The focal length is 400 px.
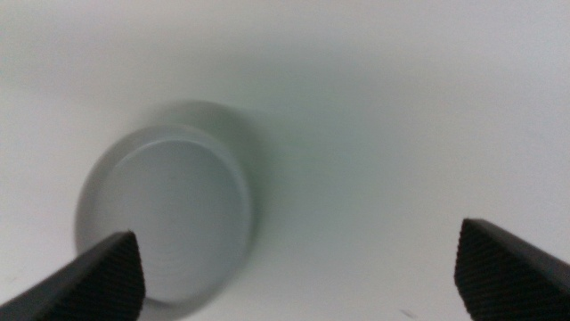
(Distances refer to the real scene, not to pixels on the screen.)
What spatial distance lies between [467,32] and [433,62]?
0.131 ft

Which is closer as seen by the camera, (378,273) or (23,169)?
(378,273)

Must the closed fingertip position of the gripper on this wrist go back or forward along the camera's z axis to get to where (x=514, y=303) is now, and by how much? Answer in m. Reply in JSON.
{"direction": "back", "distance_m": 0.022}

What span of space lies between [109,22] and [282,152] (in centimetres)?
27.6

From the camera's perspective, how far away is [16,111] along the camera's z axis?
0.500 m

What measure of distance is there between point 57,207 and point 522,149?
472 millimetres

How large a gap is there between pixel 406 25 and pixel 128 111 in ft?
1.012

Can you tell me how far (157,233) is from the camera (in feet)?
1.351

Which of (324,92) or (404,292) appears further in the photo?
(324,92)

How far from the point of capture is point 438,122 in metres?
0.362

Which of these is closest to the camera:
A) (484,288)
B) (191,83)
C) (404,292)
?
(484,288)

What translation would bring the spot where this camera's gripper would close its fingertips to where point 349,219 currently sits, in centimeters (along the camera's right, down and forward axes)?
(5.7, 2.0, 24.8)

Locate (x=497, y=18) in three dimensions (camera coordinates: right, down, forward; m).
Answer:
(0.197, -0.130, 0.364)

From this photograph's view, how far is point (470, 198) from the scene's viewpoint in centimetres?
34.2

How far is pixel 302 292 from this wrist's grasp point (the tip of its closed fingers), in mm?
262

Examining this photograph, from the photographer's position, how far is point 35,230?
0.458 meters

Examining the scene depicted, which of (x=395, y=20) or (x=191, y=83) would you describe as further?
(x=191, y=83)

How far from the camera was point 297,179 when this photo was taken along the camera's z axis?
1.268 feet

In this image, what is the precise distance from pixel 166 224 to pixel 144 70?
179 mm

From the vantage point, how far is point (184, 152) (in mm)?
423

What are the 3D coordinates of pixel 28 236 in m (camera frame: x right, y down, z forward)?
(-0.284, 0.084, 0.458)

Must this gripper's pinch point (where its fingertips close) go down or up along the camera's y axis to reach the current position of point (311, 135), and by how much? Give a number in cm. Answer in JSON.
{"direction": "up", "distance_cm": 5.8}

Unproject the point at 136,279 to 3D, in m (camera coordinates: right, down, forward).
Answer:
(-0.042, 0.034, 0.119)

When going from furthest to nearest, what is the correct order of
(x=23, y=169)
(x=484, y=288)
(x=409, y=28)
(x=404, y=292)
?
(x=23, y=169), (x=409, y=28), (x=404, y=292), (x=484, y=288)

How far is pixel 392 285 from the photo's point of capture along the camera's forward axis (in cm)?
34.7

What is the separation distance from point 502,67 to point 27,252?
20.64 inches

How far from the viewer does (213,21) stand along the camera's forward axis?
1.472 ft
